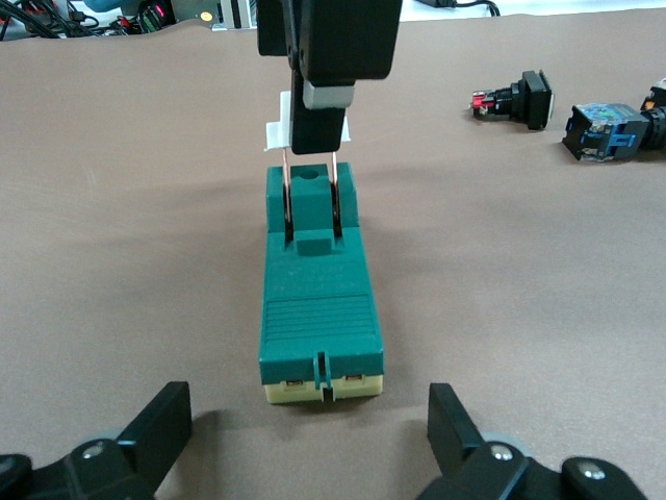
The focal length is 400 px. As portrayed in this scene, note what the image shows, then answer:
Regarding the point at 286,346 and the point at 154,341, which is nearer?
the point at 286,346

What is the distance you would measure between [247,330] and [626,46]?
0.621m

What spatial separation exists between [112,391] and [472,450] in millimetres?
137

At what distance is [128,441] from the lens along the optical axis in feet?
0.373

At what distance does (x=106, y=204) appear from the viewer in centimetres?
26.3

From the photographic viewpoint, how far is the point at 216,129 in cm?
34.8

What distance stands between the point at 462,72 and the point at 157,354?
43.6 cm

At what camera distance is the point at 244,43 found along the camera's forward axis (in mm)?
560

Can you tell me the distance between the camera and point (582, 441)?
5.59 inches

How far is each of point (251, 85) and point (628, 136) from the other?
0.346m

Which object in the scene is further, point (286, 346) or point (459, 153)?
point (459, 153)

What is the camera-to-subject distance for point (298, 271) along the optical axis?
167 millimetres

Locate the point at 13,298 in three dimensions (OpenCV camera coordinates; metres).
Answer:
(-0.162, 0.022, 0.201)

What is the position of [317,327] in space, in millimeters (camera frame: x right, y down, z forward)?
(-7, 26, 146)

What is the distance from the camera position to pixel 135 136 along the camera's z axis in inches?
13.37

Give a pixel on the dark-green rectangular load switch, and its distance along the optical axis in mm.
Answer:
(317,302), 154 mm

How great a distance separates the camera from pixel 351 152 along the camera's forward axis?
1.024 ft

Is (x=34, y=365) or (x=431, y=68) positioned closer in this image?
(x=34, y=365)
